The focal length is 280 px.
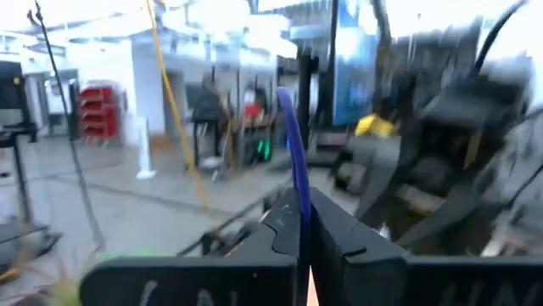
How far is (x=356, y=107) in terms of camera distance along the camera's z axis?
1.190 m

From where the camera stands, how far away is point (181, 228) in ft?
8.942

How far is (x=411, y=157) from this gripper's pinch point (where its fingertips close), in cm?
16.5

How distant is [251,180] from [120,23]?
4247 mm

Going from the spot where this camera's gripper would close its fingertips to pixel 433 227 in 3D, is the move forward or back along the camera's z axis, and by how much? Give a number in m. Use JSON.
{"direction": "forward", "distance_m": 0.075}

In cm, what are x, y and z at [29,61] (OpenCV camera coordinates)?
(-408.2, -156.9, 454.2)

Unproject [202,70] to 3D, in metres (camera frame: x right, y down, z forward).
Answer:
(-1.394, -1.654, 5.361)

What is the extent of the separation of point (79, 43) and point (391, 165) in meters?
6.846

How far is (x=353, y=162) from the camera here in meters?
0.280

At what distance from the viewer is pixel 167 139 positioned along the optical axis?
589.7 cm

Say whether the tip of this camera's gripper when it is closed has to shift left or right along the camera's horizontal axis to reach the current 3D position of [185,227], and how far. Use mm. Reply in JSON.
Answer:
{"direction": "left", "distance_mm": 895}

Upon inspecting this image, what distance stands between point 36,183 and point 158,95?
2.795 meters

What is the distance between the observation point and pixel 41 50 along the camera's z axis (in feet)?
15.049

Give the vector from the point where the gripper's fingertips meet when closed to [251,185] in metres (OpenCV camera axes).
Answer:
(-0.332, 0.417, 3.904)

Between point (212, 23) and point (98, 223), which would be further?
point (212, 23)

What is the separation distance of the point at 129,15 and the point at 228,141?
325.2cm

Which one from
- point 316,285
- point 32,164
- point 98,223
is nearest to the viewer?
point 316,285

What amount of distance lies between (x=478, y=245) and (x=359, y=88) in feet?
3.573

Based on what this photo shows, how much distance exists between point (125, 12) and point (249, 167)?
384.9 centimetres

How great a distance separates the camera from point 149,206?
3225 millimetres

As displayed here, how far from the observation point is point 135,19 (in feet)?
17.936

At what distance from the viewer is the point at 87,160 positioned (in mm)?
5090

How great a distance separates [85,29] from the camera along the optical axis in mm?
5338

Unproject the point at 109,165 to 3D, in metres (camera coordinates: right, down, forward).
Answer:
(-2.954, 0.172, 4.896)

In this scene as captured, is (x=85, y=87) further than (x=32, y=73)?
Yes

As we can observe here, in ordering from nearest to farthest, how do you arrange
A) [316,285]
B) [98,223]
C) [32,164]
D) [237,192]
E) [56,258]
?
[316,285] < [56,258] < [98,223] < [237,192] < [32,164]

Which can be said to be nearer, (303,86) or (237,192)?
(303,86)
